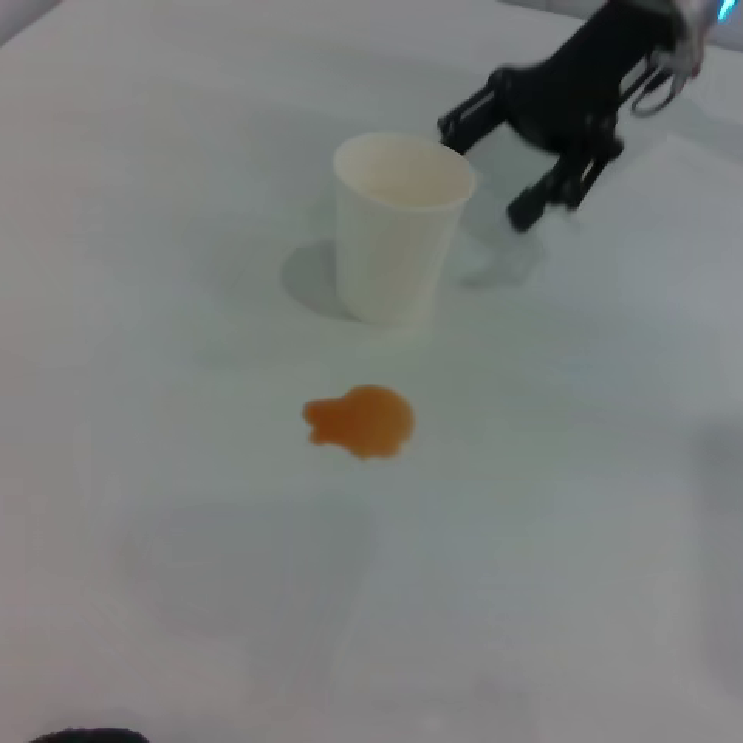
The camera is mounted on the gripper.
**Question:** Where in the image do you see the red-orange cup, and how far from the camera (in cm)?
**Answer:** I can't find the red-orange cup in this picture.

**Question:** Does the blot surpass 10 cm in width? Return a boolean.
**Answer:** false

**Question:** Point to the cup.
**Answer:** (401,225)

